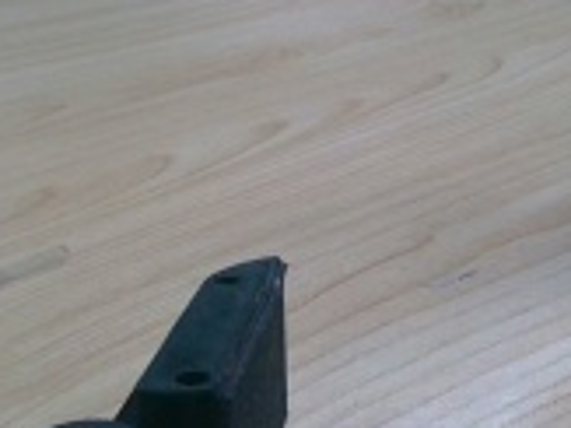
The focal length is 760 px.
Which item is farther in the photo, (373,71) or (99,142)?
(373,71)

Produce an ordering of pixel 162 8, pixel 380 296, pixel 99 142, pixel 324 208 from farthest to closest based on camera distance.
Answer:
1. pixel 162 8
2. pixel 99 142
3. pixel 324 208
4. pixel 380 296

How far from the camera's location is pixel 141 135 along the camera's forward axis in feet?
1.00

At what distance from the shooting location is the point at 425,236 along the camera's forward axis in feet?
0.80

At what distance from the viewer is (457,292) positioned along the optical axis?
0.718ft

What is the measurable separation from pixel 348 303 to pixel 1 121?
175 millimetres

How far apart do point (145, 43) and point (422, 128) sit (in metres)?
0.15

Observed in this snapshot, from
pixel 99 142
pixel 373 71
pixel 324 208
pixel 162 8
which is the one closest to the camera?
pixel 324 208

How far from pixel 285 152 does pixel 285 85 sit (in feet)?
0.19

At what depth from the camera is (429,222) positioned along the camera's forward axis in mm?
249

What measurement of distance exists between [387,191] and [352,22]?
0.16 m

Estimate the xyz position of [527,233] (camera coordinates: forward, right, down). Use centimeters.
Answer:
(24.1, 7.9, 0.6)

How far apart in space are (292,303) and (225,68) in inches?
6.51

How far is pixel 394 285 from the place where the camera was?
0.22 m

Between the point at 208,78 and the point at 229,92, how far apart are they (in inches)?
0.67

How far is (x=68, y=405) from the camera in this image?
0.19m

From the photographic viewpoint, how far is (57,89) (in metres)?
0.34

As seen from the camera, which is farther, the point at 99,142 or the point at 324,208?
the point at 99,142

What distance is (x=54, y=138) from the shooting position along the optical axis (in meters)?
0.30

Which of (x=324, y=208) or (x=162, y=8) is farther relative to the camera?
(x=162, y=8)

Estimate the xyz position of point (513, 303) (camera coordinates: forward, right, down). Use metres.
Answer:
(0.214, 0.066, 0.026)

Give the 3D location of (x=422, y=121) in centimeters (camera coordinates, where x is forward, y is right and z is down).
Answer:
(30.7, 5.6, -3.7)

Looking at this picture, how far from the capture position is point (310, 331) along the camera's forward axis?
209 millimetres
